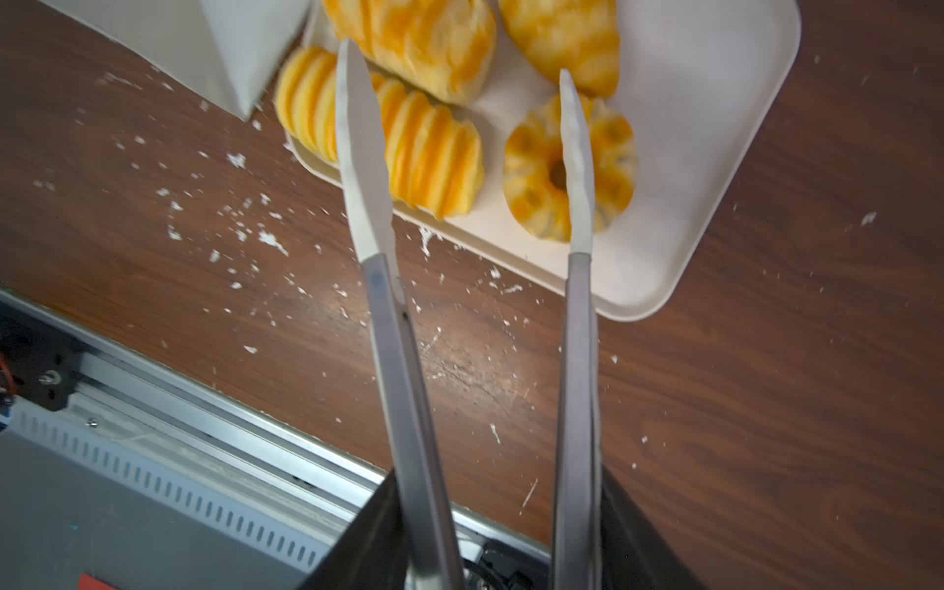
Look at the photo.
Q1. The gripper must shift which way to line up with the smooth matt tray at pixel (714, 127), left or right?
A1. right

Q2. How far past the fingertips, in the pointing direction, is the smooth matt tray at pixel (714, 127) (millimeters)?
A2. About 220 mm.

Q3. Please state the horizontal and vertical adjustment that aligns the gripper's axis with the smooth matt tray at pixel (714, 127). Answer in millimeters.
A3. Right by 172 mm, then up by 83 mm.

